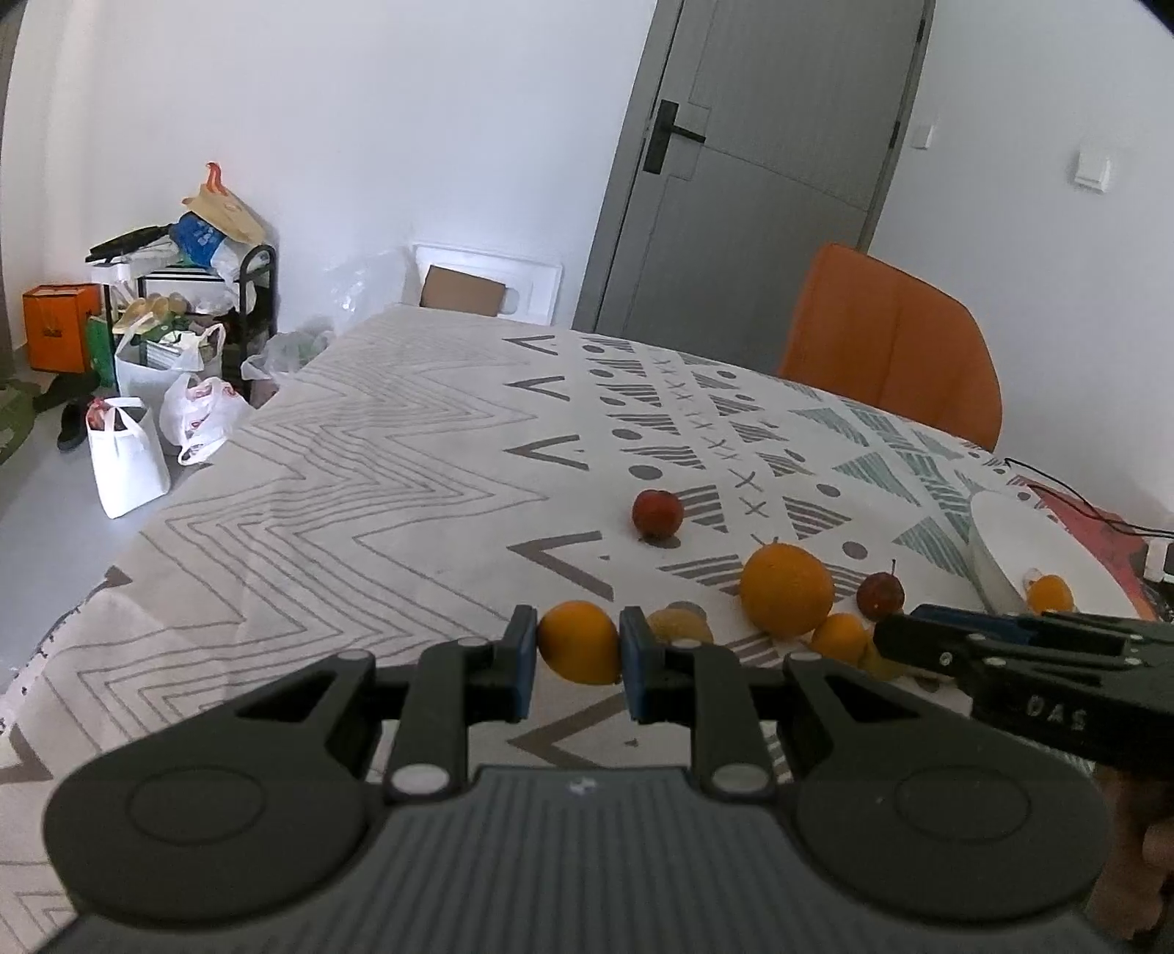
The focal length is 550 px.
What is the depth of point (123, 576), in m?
0.151
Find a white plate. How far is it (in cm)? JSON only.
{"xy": [1012, 538], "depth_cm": 31.6}
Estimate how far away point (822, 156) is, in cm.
133.3
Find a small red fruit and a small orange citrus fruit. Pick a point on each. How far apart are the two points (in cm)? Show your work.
Small red fruit: pixel (658, 514), depth ≈ 24.5 cm
Small orange citrus fruit: pixel (577, 634), depth ≈ 13.2 cm
Gap across the image ≈ 4.3 cm
Depth gap = 24.5 − 13.2 = 11.3 cm
Distance = √(gap across the image² + depth gap²) = √(4.3² + 11.3²) = 12.1 cm
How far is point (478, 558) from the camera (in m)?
0.212
